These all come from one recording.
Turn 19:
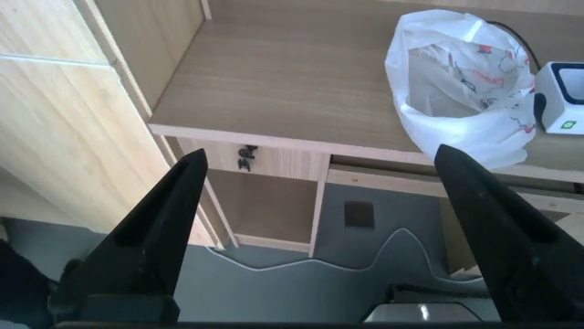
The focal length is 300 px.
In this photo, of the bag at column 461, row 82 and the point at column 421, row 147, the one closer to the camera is the point at column 421, row 147.
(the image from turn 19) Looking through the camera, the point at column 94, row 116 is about 52 centimeters away.
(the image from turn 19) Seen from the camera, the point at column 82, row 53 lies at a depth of 41 centimeters.
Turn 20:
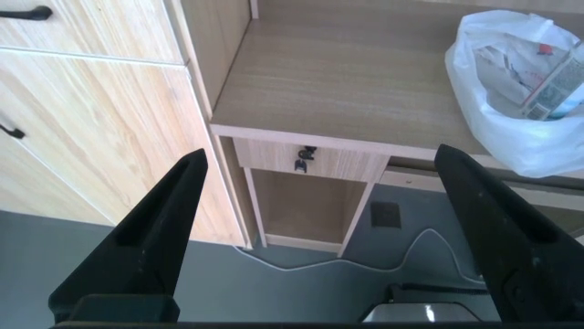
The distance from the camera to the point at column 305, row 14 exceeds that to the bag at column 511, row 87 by 13 centimeters.
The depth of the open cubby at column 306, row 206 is 105 centimeters.
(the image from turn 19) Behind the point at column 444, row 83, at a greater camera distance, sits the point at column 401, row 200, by 65 centimeters.
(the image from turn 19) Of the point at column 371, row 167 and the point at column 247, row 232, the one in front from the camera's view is the point at column 371, row 167.
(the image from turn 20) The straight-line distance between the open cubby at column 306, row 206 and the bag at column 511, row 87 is 67 centimeters.
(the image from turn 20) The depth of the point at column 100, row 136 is 59 centimeters.
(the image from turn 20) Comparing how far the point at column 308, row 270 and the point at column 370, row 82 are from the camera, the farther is the point at column 308, row 270.
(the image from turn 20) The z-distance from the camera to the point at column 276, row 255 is 109 centimeters.
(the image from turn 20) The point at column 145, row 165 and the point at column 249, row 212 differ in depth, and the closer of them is the point at column 145, row 165.
